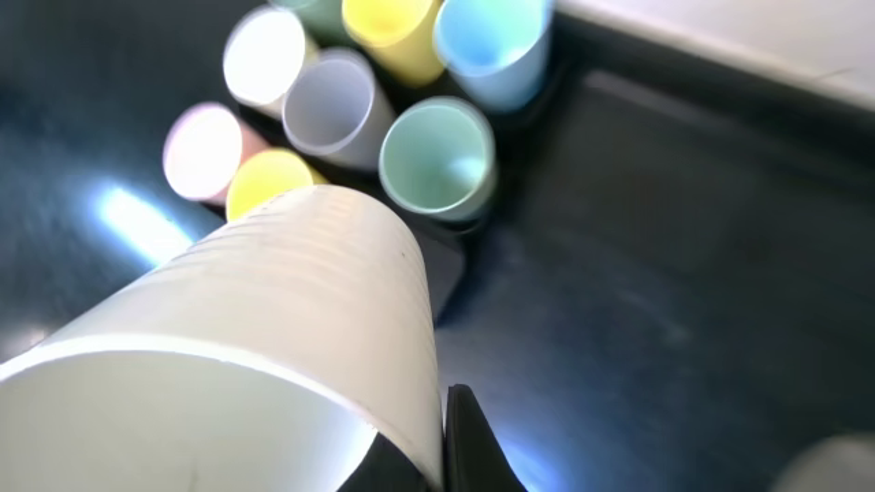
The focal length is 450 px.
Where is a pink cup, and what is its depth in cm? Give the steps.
Location: (211, 142)
Endpoints: (178, 192), (234, 116)
Size in pixels = sqrt((234 - 178)^2 + (192 - 116)^2) = 94 px
Actual size: about 7.4 cm
Distance = focal length * actual size / size in pixels = 450 * 7.4 / 94 = 35.4 cm
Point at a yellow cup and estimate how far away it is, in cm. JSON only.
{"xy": [390, 25], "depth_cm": 32.5}
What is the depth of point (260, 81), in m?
0.338
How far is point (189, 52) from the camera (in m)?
0.497
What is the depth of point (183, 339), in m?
0.061
